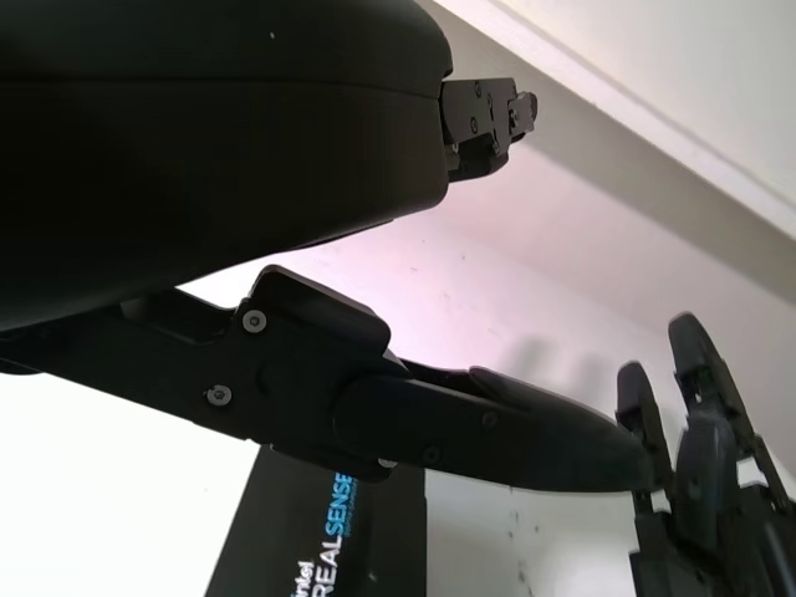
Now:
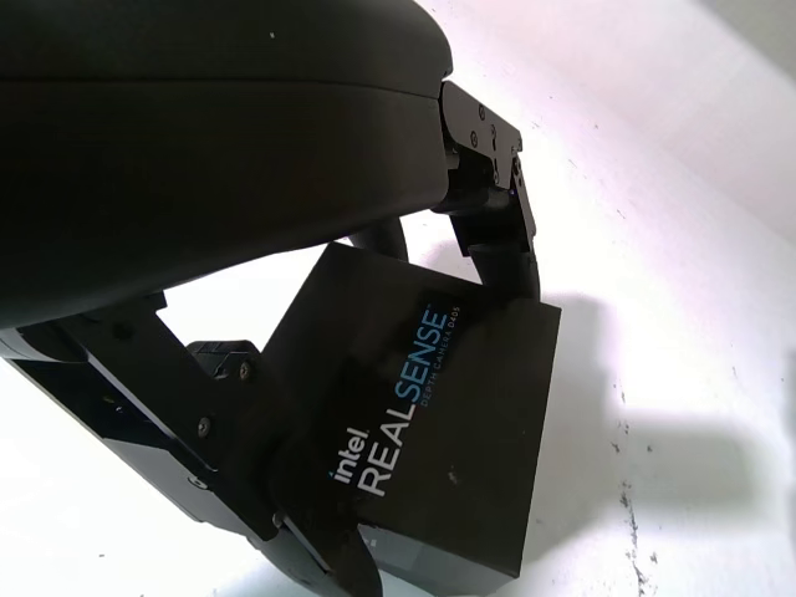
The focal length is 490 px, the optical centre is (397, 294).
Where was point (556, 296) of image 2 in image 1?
hidden
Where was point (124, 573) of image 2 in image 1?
out of view
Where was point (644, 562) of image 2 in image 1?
out of view
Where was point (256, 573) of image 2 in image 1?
out of view
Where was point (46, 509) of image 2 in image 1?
out of view
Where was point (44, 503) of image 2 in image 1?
out of view
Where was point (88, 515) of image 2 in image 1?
out of view
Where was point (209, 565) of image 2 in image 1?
out of view
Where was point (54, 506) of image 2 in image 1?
out of view
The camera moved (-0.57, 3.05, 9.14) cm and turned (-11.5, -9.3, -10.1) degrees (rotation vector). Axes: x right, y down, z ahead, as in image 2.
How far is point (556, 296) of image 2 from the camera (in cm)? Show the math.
Same point in image 1: hidden, so can't triangulate
Estimated depth ≈ 34.2 cm
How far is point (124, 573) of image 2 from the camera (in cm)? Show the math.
Same point in image 1: out of view, so can't triangulate
Estimated depth ≈ 15.2 cm
